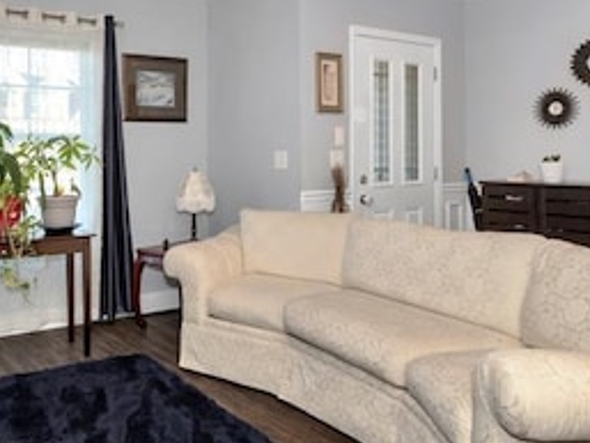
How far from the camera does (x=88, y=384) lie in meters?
3.09

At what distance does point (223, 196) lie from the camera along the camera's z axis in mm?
4712

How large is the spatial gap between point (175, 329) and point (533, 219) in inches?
97.0

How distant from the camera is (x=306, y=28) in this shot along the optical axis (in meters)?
4.11

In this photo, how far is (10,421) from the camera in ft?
8.60

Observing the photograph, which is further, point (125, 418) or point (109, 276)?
point (109, 276)

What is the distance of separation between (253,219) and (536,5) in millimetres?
2855

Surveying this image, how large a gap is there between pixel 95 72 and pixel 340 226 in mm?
1907

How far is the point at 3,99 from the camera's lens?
357cm

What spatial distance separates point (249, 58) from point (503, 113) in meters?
2.08

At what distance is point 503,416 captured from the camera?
176 centimetres

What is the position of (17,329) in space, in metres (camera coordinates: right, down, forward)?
(-1.80, 0.71, 3.84)

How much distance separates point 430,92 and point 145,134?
7.30 ft

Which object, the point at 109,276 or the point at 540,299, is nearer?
the point at 540,299

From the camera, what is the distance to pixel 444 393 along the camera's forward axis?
215 centimetres

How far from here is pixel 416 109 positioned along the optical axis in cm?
504

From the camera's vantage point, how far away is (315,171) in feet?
14.0

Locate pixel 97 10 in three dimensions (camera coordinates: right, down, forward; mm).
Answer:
(-1356, -1463, 4022)

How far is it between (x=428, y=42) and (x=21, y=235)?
11.2 ft

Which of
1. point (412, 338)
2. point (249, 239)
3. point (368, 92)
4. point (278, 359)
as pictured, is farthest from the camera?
point (368, 92)

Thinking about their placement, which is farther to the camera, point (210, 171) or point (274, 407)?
point (210, 171)

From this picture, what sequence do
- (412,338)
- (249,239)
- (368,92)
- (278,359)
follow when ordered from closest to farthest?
(412,338) → (278,359) → (249,239) → (368,92)

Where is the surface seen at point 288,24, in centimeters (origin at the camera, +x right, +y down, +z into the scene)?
(-6, -131, 413)
